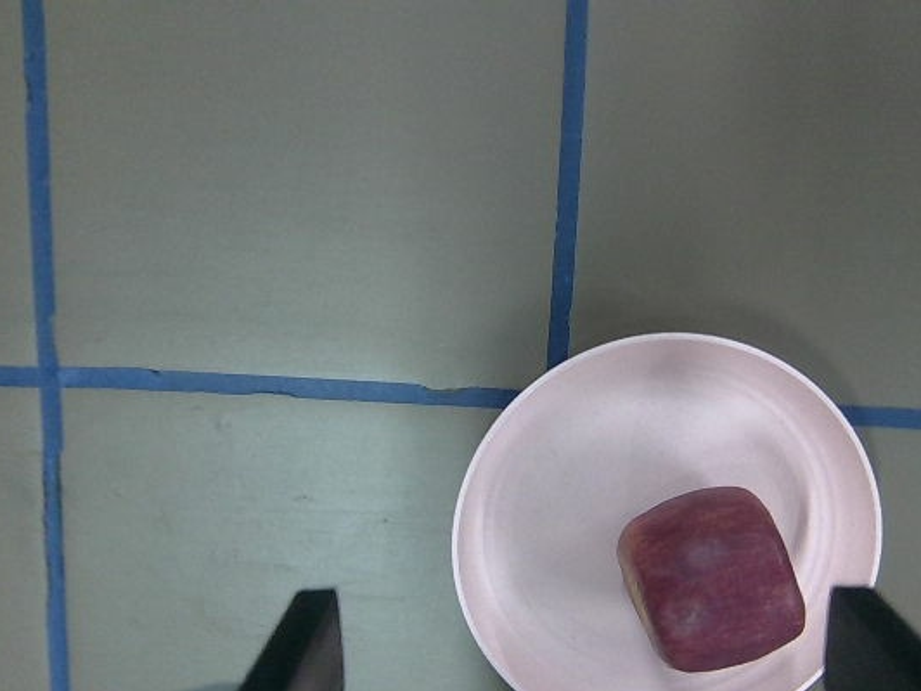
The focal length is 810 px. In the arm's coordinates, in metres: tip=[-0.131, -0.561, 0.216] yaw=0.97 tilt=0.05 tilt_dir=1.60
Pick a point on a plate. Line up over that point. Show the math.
Plate: pixel (644, 419)
Where the gripper would land: (540, 416)
Offset right in the picture ≈ 0.049 m
Offset up in the picture ≈ -0.005 m
Picture right, in the arm's axes = (cos(yaw), sin(yaw)) = (cos(0.97), sin(0.97)) = (0.565, 0.825)
Picture up, in the arm's axes = (-sin(yaw), cos(yaw)) = (-0.825, 0.565)
Move = offset right × picture right + offset up × picture up = 0.049 × (0.565, 0.825) + (-0.005) × (-0.825, 0.565) = (0.032, 0.038) m
Target = tip + move = (-0.131, -0.561) + (0.032, 0.038) = (-0.099, -0.523) m
Distance to move = √(0.032² + 0.038²) = 0.050 m
Lined up before moving (within 0.02 m)? 0.050 ≥ 0.02, so no
